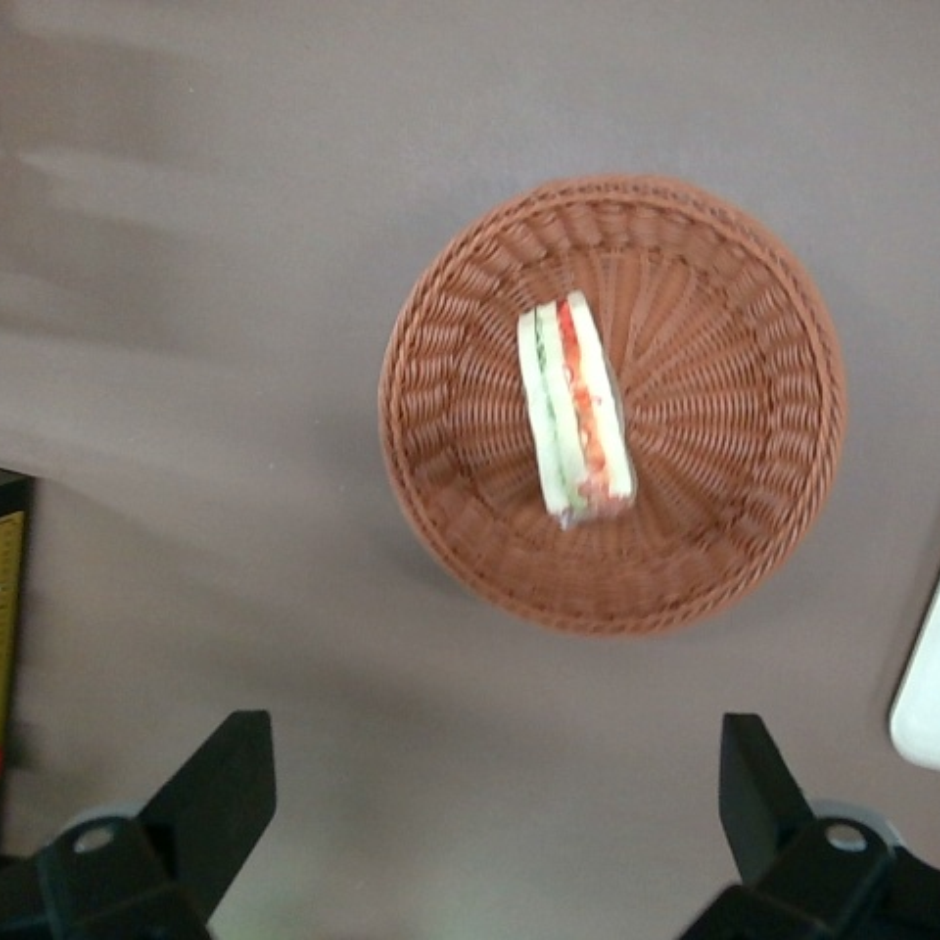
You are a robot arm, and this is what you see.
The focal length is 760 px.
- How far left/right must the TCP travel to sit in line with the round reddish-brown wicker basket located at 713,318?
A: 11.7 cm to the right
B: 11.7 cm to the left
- A
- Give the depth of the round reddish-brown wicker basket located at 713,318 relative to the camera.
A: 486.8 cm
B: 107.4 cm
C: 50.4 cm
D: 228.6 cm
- C
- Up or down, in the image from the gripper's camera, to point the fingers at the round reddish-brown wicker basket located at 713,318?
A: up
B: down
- A
